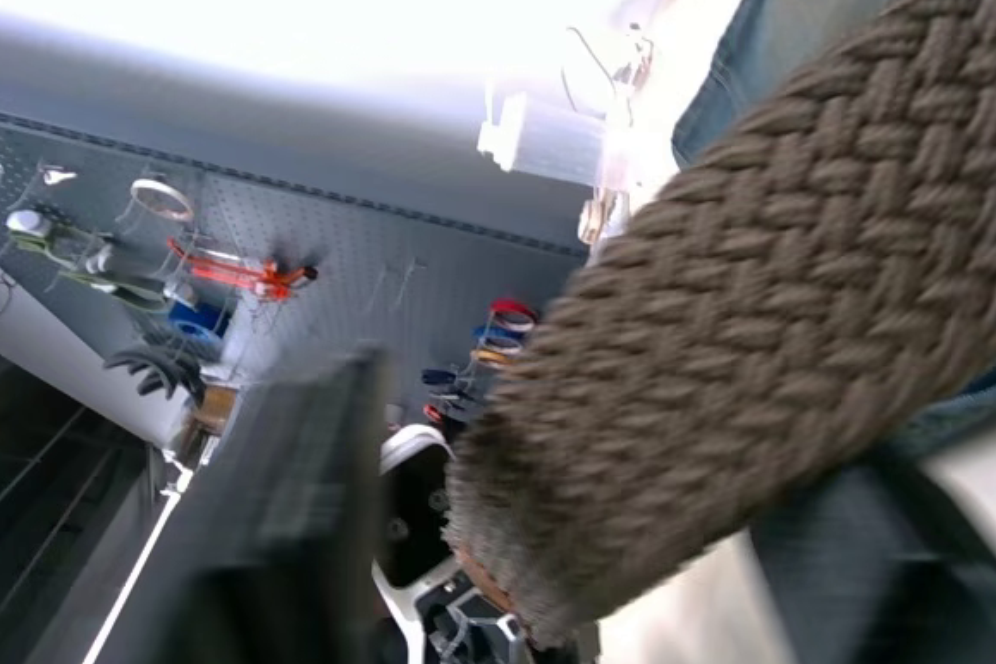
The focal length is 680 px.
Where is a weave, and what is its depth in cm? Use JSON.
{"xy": [786, 322], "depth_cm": 6.4}
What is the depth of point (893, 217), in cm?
6.2
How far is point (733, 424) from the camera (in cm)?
6.6
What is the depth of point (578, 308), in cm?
7.1
